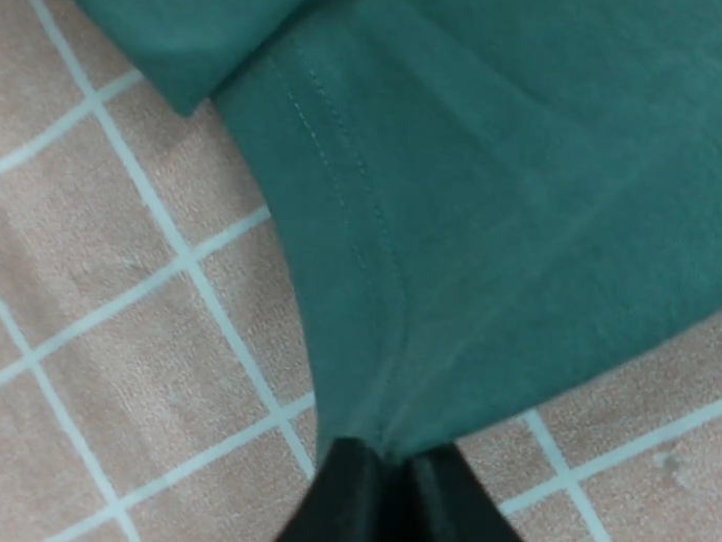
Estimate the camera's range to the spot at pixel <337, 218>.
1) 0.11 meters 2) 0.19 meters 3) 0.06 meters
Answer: 2
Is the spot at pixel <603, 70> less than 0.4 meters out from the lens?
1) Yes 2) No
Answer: 1
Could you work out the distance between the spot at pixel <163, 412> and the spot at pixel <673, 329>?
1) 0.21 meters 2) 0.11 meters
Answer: 2
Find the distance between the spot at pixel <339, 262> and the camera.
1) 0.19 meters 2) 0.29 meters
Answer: 1
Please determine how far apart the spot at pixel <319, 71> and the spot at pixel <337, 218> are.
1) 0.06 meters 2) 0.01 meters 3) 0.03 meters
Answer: 3
